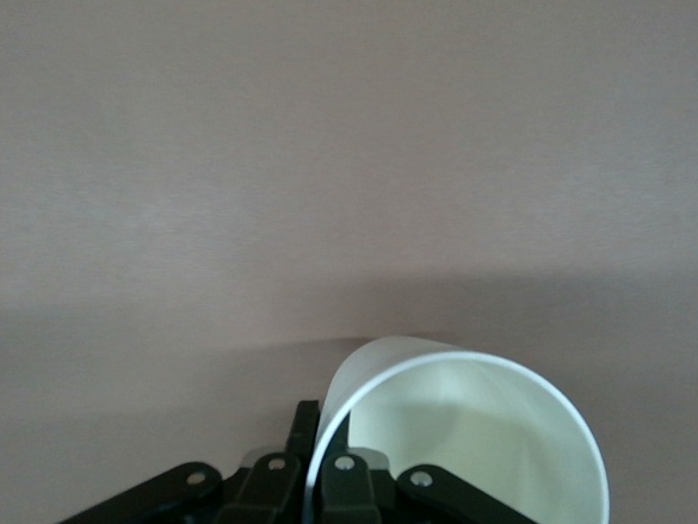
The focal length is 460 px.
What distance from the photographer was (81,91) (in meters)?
0.21

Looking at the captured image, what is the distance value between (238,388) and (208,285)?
0.05m

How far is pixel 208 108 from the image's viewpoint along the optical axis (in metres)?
0.21

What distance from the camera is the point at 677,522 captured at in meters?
0.21

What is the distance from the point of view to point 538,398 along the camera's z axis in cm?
14.3

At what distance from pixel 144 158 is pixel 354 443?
15.7cm

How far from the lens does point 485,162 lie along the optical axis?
21.2 cm

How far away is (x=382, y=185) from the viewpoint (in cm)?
21.0

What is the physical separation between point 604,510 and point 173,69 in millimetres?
230

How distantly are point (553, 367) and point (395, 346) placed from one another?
3.35 inches

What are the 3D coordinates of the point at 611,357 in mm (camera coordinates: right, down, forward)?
(122, 44, 212)

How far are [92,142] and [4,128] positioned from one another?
0.04 metres

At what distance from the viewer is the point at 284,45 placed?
0.21 m

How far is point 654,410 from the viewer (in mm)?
213

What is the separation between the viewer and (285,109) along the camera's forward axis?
0.686ft

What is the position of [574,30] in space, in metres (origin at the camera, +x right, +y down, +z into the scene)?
(0.104, -0.107, 0.214)

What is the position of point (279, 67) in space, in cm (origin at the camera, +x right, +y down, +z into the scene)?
(-3.1, -8.7, 20.9)

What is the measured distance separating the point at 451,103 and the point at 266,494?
0.583 feet
